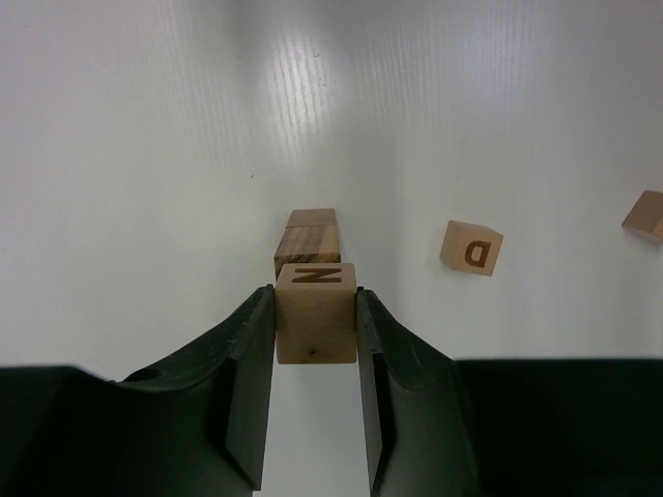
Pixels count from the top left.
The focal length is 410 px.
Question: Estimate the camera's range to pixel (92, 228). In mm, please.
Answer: About 290 millimetres.

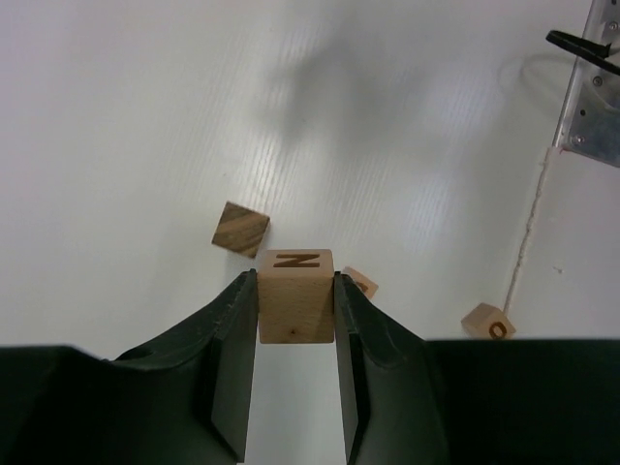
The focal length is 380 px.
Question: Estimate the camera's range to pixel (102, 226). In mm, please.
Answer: About 343 millimetres.

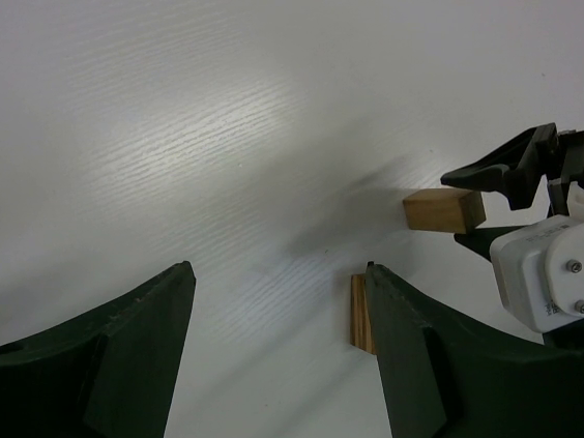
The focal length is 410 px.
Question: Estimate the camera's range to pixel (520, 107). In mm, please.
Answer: About 453 millimetres.

